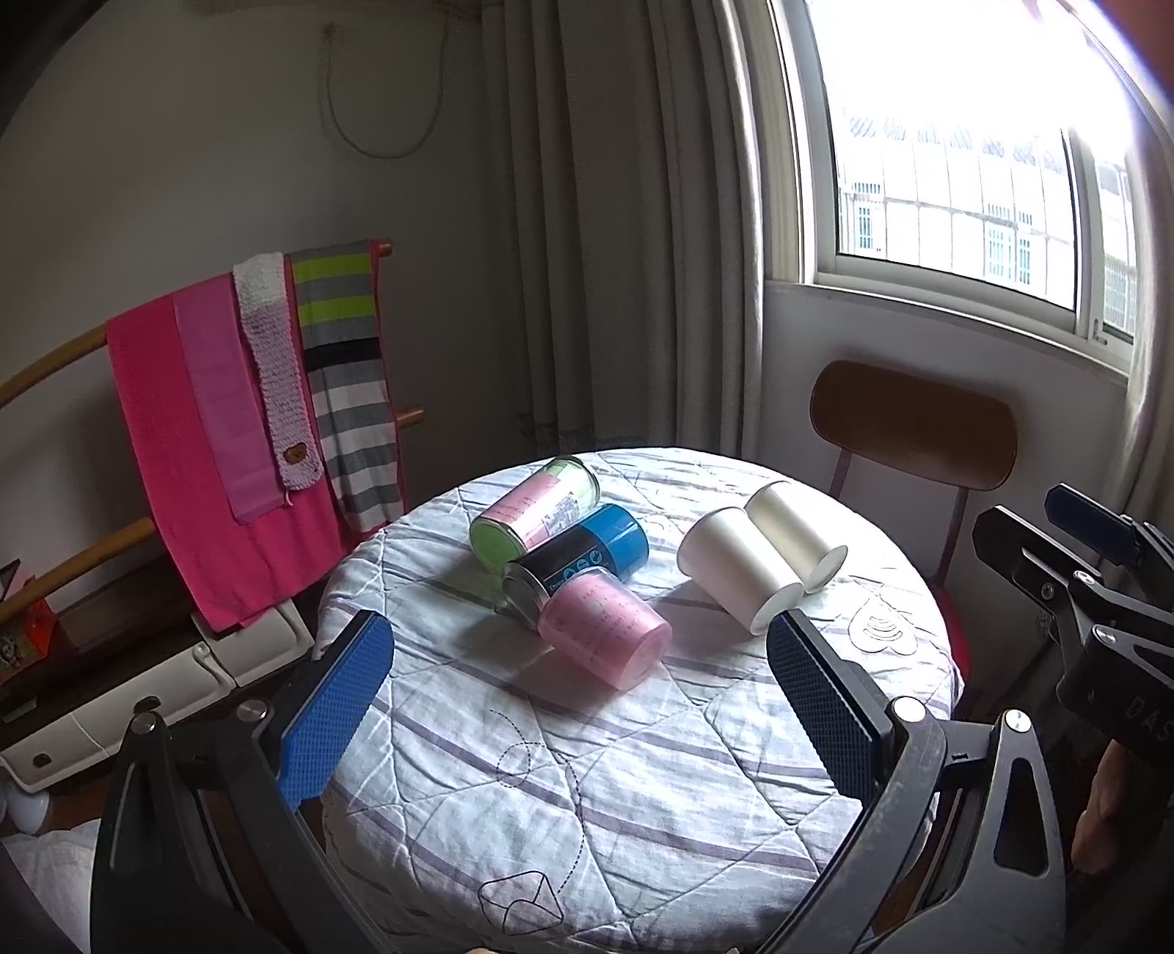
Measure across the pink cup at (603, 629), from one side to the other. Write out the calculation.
Physical size ≈ 5.8 cm
Edges: (577, 662), (633, 593)
Size in the image = √((633 - 577)² + (662 - 593)²) = 89 px
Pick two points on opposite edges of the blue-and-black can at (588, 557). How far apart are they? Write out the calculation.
Physical size ≈ 11.9 cm
Edges: (510, 605), (640, 527)
Size in the image = √((640 - 510)² + (605 - 527)²) = 152 px
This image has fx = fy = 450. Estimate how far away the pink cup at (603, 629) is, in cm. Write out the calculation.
Distance = focal length × physical size / size in the image = 450 × 5.8 / 89 = 29.3 cm
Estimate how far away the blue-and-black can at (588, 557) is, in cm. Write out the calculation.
Distance = focal length × physical size / size in the image = 450 × 11.9 / 152 = 35.2 cm
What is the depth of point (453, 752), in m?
0.235
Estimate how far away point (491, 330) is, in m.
1.482
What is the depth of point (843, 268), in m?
0.829
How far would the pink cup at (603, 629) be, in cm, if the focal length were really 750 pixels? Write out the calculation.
Distance = focal length × physical size / size in the image = 750 × 5.8 / 89 = 48.9 cm
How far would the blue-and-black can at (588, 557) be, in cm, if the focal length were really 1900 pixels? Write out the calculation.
Distance = focal length × physical size / size in the image = 1900 × 11.9 / 152 = 148.8 cm
